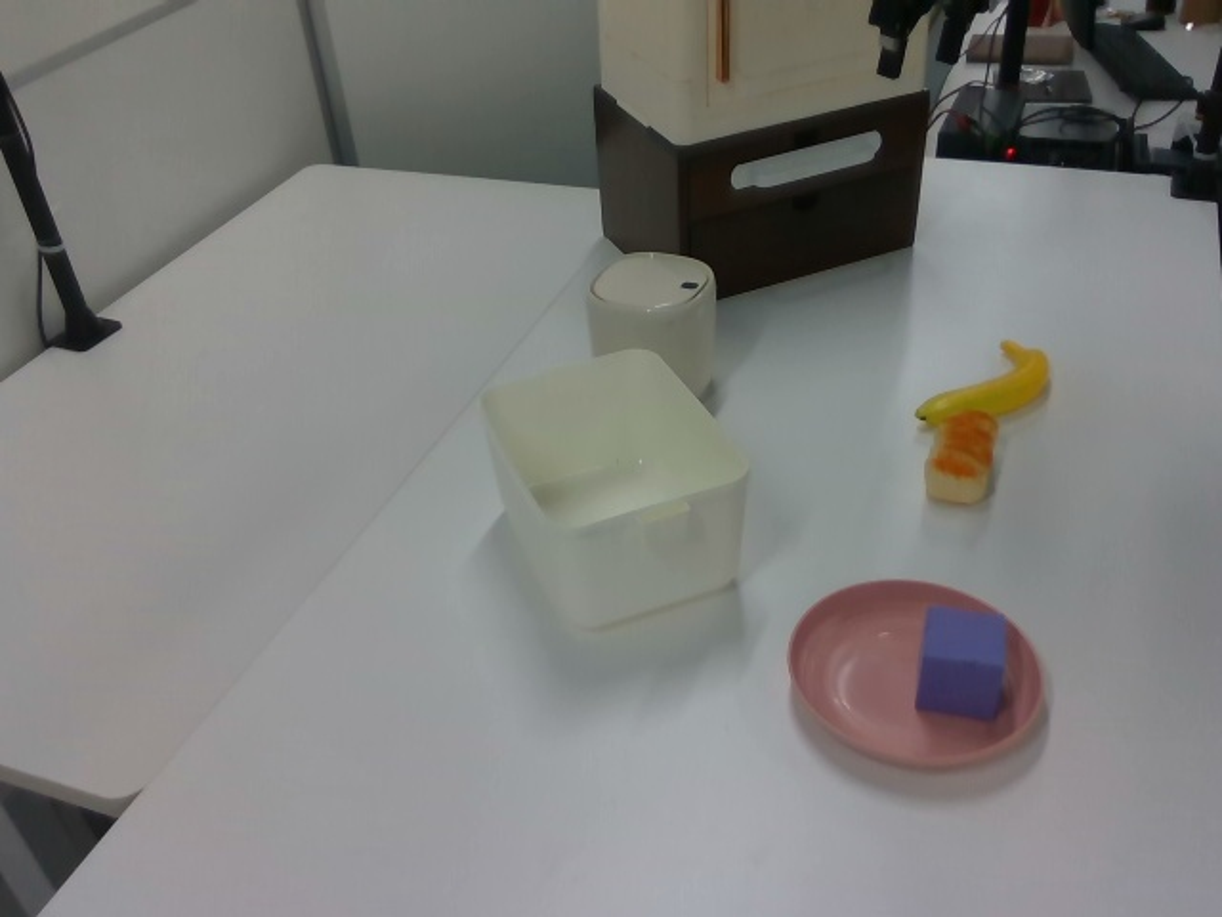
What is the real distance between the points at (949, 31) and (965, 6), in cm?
3.5
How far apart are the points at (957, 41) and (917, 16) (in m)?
0.089
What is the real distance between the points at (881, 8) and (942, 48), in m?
0.120
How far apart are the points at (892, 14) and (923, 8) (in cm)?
3.5
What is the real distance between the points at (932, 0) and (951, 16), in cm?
8.0
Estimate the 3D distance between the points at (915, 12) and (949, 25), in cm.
9.3
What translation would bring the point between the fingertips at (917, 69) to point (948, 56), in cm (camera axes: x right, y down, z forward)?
3.4, -1.9, 2.0
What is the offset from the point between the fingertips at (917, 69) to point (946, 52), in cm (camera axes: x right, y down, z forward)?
3.2, -2.3, 2.0
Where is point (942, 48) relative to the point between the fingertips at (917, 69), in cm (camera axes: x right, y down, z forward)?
2.9, -2.7, 2.2
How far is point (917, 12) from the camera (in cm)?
102.0
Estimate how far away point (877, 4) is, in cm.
101.3
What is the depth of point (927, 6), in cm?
102.0
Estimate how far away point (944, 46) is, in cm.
110.7
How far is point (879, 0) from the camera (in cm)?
101.0
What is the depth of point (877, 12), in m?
1.018
